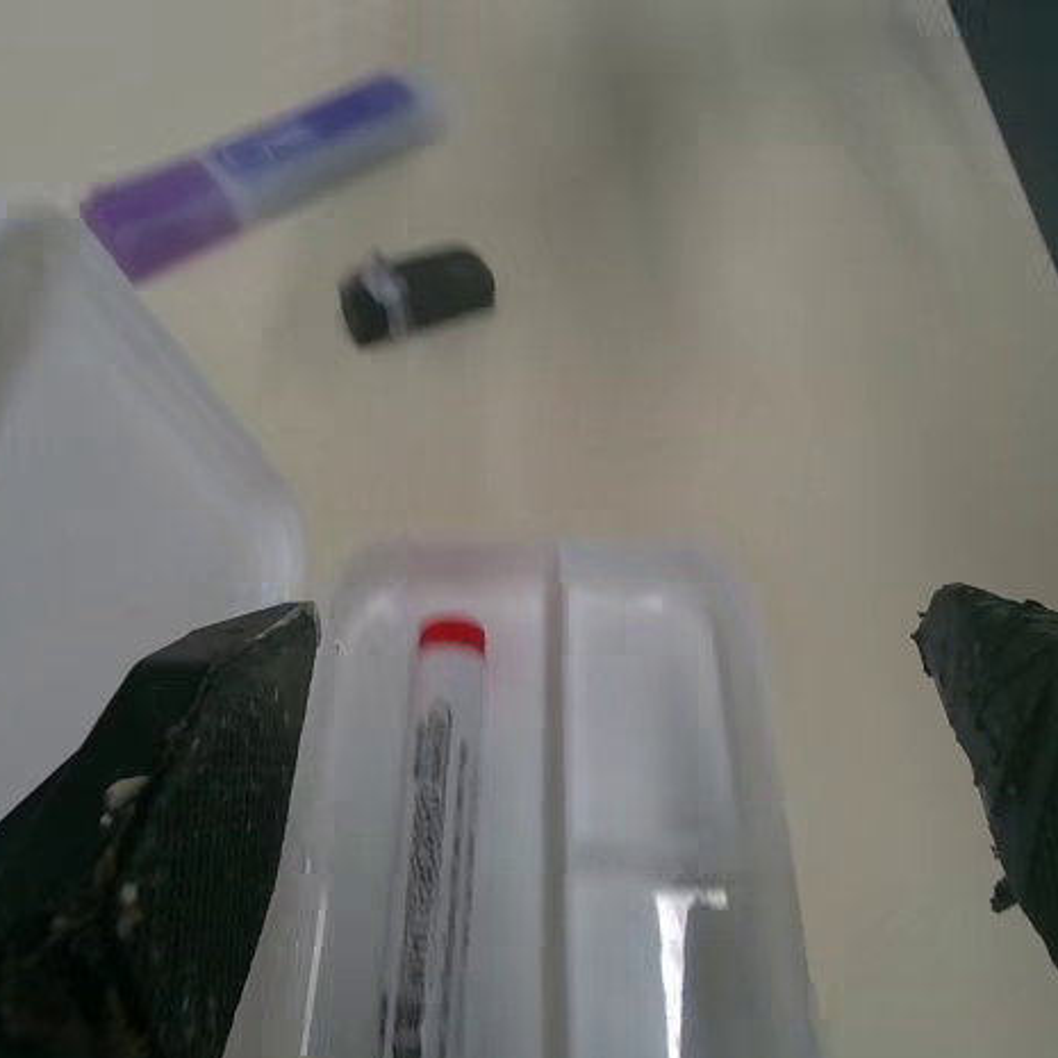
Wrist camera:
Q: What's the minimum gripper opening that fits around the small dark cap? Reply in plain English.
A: I'd estimate 1.9 cm.
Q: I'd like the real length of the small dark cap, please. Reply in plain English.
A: I'd put the small dark cap at 3.9 cm.
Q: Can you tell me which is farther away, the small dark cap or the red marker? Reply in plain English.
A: The small dark cap is further away.
